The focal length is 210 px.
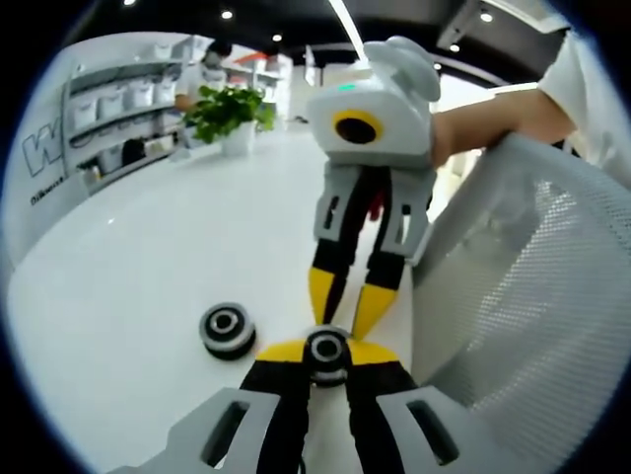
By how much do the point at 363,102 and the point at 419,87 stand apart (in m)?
0.04

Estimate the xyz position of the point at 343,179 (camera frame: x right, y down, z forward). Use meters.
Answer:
(0.016, -0.047, 0.149)

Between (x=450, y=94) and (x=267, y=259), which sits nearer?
(x=267, y=259)

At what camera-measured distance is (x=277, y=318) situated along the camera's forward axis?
0.521 ft

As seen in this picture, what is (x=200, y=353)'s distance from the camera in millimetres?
123

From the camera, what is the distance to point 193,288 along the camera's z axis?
17.6cm

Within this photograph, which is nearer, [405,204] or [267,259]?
[405,204]

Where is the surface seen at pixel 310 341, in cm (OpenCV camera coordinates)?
(-0.8, 6.2, 12.3)

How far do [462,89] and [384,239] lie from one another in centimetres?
537.8

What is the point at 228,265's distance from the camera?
20.8 centimetres

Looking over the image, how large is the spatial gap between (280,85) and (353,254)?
4633mm

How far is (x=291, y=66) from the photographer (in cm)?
345.9

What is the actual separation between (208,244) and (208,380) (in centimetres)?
17.3

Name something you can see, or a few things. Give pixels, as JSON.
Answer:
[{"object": "white wall", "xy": [44, 168]}]

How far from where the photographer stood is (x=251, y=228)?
0.889 ft

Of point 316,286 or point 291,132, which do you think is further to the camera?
point 291,132

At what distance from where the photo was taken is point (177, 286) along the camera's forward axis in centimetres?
17.5

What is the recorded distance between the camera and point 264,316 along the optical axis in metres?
0.16
